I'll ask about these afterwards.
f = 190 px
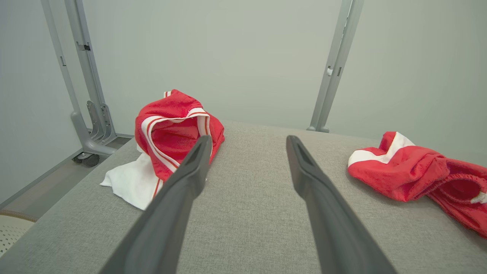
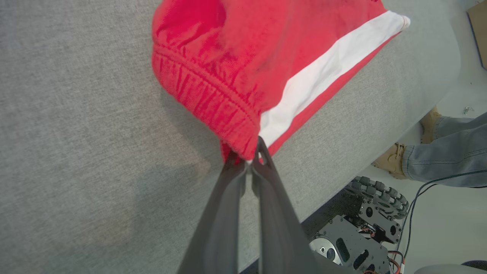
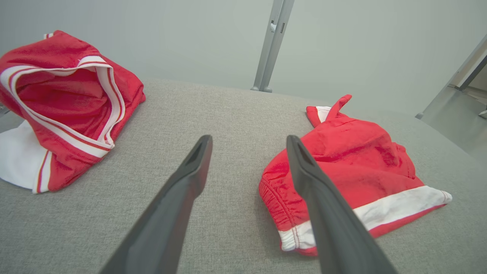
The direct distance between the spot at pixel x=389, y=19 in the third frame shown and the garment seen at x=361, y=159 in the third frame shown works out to 76.4 cm.
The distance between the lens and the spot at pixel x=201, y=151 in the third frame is 9.2 cm.
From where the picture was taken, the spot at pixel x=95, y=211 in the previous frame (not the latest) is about 11.2 cm away.
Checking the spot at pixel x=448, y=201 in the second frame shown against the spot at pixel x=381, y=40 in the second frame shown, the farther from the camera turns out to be the spot at pixel x=448, y=201 in the second frame shown.
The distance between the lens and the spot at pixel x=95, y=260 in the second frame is 11.1 cm.
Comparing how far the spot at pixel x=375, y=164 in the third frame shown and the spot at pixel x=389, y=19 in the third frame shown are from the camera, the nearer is the spot at pixel x=375, y=164 in the third frame shown.
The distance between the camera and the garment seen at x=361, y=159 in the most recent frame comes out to 27.5 cm.
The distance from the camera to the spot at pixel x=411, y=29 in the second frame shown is 28.4 cm.
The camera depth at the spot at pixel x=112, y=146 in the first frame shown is 92.3 cm.
